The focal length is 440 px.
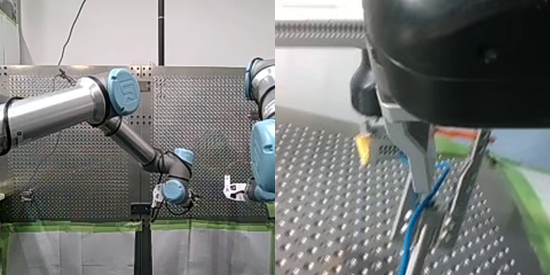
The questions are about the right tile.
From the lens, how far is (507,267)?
15.75 inches

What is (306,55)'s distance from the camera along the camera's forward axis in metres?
1.064

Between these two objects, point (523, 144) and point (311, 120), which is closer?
point (311, 120)

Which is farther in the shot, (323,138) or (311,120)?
(311,120)

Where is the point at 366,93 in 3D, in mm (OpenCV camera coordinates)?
(-37, -36, 373)

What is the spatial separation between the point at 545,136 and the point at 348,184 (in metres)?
0.485

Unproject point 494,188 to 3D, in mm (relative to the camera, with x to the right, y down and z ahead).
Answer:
(106, 67, 566)

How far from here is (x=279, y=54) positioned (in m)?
1.059

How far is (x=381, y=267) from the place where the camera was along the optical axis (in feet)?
1.181

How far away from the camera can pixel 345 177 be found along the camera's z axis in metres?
0.498

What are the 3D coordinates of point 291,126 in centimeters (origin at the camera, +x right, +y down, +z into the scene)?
(-15.2, -1.3, 59.3)

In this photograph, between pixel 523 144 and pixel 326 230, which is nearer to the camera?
pixel 326 230

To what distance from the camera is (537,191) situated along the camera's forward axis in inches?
23.57

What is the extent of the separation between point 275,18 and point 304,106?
0.844 metres

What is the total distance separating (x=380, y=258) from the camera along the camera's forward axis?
0.370m

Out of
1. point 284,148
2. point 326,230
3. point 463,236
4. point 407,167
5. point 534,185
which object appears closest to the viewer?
point 326,230

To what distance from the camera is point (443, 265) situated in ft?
1.243

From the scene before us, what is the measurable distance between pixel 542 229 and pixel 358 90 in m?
0.267

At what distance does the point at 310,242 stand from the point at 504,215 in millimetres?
230

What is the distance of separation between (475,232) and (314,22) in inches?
10.44

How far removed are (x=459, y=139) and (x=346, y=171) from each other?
0.240 metres

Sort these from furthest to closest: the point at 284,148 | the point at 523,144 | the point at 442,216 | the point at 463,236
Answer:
1. the point at 523,144
2. the point at 284,148
3. the point at 463,236
4. the point at 442,216

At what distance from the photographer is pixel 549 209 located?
1.807 feet
